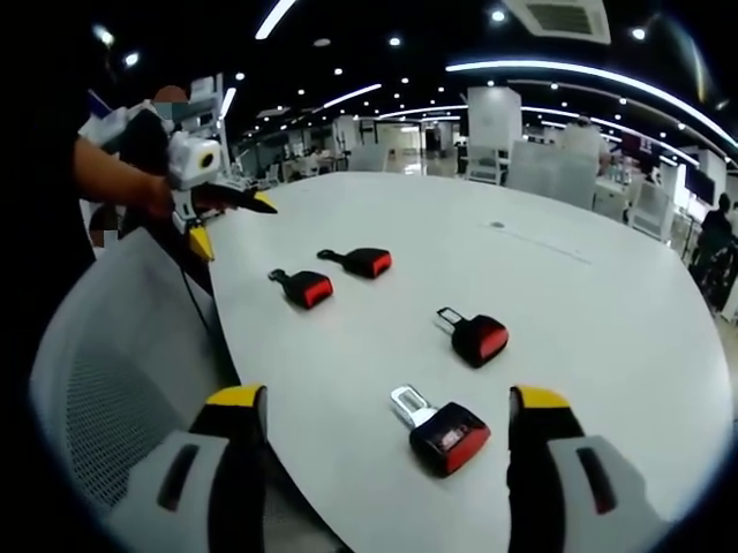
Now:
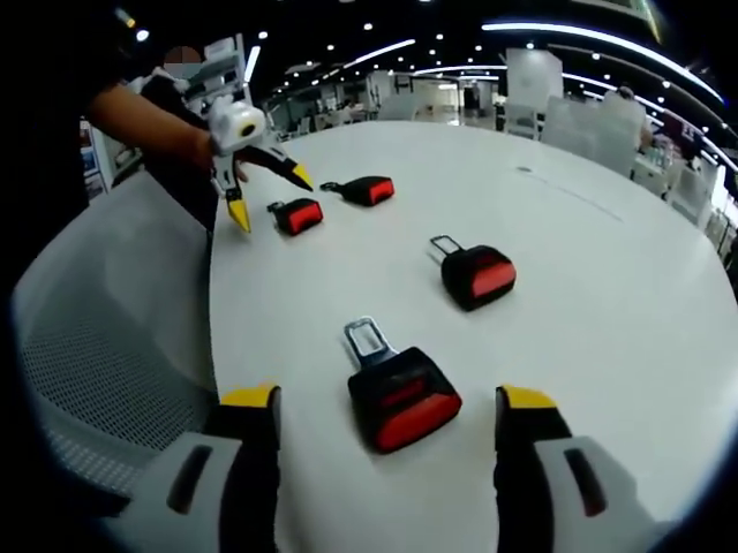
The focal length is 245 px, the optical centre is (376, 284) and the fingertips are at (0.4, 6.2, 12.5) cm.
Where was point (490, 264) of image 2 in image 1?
[490, 331]
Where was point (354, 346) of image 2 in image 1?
[403, 409]
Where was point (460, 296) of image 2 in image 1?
[470, 357]
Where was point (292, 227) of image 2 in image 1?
[306, 301]
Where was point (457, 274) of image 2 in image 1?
[464, 341]
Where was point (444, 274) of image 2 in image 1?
[454, 341]
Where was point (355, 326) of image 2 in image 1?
[399, 393]
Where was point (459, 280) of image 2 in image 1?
[467, 345]
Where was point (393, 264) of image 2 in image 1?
[409, 335]
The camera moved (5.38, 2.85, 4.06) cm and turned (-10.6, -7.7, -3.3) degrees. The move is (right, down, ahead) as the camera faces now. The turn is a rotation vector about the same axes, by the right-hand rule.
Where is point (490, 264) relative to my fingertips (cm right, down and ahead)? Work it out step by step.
Match in image 1: (490, 331)
Lens distortion: too large to triangulate
Depth by eye ≈ 16.5 cm
Right of the camera ≈ 8.3 cm
Down from the camera ≈ -1.5 cm
From the fingertips = (right, down, depth) - fingertips = (8.3, -1.5, 16.5) - (0.4, 6.2, 12.5) = (7.9, -7.7, 4.0) cm
Between the fingers? no
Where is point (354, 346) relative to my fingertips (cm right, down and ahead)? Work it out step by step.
Match in image 1: (403, 409)
Lens distortion: small
Without the rotation = (403, 409) rotated by (10.6, 7.7, 3.3) degrees = (428, 360)
Shift in x = 428 - 354 = 74 px
Pixels from centre = 428 - 376 = 52 px
Depth = (focal length * move right - pixels from centre * move ahead) / shift = (245 * 5.38 - 52 * 4.06) / 74 = (1318.1 - 211.12) / 74 = 1106.98 / 74 = 15.0 cm
Right of the camera = (x - centre x) * depth / focal length = (354 - 376) * 15.0 / 245 = -1.3 cm
Down from the camera = (y - centre y) * depth / focal length = (346 - 284) * 15.0 / 245 = 3.8 cm
From the fingertips = (right, down, depth) - fingertips = (-1.3, 3.8, 15.0) - (0.4, 6.2, 12.5) = (-1.7, -2.4, 2.5) cm
Between the fingers? no
